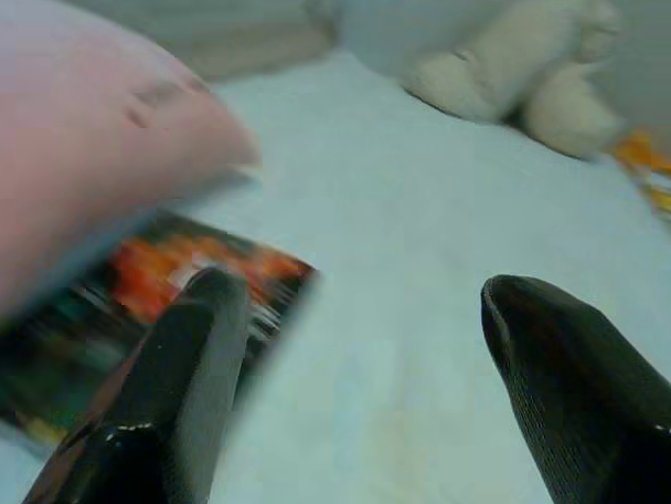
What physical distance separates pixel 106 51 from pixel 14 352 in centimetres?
22.9

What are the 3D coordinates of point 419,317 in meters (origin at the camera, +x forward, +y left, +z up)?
(0.406, -0.076, -0.059)

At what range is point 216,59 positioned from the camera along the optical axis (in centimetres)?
81.5

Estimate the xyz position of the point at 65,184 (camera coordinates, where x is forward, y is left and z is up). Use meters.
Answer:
(0.269, 0.162, 0.041)

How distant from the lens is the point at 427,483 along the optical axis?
0.27 m

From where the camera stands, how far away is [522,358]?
84 millimetres

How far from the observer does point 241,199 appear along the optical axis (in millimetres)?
485

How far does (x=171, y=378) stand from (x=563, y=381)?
59mm

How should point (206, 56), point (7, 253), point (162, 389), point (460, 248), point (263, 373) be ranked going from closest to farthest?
1. point (162, 389)
2. point (7, 253)
3. point (263, 373)
4. point (460, 248)
5. point (206, 56)

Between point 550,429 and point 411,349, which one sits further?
point 411,349

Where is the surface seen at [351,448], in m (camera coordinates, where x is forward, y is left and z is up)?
(0.278, -0.010, -0.120)

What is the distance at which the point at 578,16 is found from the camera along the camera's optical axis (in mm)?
964

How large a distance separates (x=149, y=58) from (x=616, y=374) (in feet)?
1.35

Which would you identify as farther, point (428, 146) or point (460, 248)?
point (428, 146)

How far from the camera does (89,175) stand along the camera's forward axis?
285 millimetres

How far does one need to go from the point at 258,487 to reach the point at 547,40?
1075 millimetres

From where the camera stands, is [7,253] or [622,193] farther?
[622,193]

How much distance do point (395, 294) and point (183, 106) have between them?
0.817 feet

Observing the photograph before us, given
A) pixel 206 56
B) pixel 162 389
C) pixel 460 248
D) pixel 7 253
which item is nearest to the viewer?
pixel 162 389

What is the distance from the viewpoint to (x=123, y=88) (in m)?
0.33

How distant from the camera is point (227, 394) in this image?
84mm

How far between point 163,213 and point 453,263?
305 mm

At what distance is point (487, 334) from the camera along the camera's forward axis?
10.6 cm
